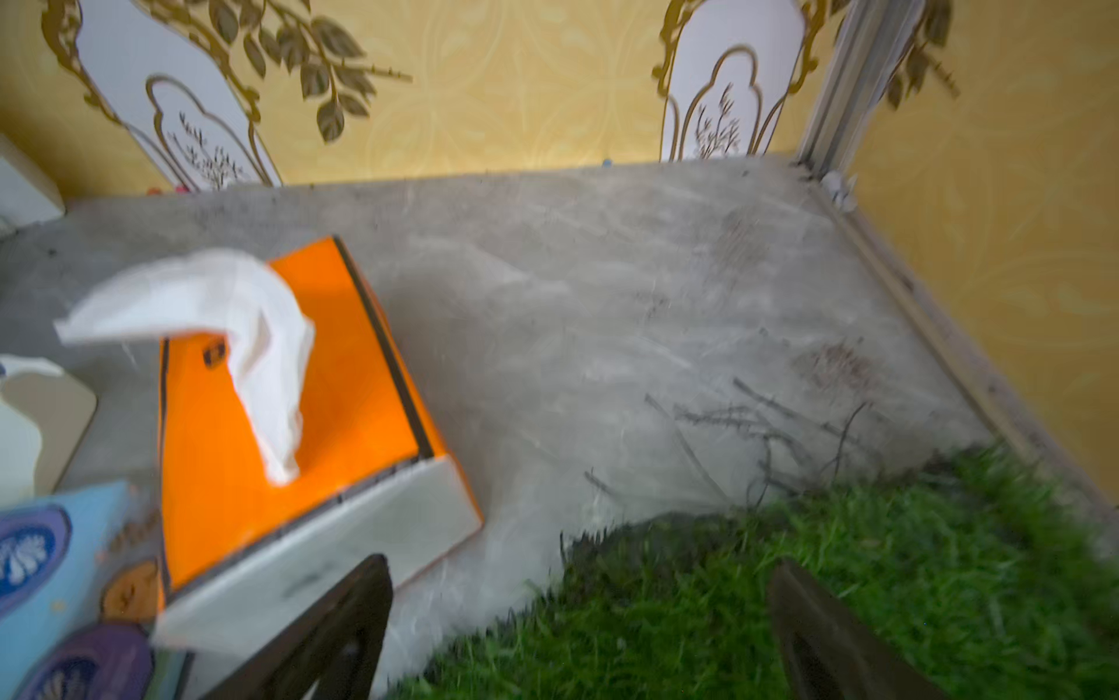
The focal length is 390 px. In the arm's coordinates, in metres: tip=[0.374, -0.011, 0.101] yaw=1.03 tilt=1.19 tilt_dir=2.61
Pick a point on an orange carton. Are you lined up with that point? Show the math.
Orange carton: pixel (342, 403)
Spot straight below the gripper: (579, 631)
Offset right in the picture ≈ -0.088 m
Offset up in the picture ≈ 0.059 m
Picture right, in the arm's axes = (cos(yaw), sin(yaw)) = (cos(1.03), sin(1.03)) = (0.515, 0.857)
Picture up, in the arm's axes = (-sin(yaw), cos(yaw)) = (-0.857, 0.515)
Move = offset right × picture right + offset up × picture up = -0.088 × (0.515, 0.857) + 0.059 × (-0.857, 0.515) = (-0.096, -0.045) m
New position = tip + move = (0.374, -0.011) + (-0.096, -0.045) = (0.278, -0.056) m
Length of the move = √((-0.096)² + (-0.045)²) = 0.106 m
Lined up (within 0.02 m)? 0.106 ≥ 0.02, so no
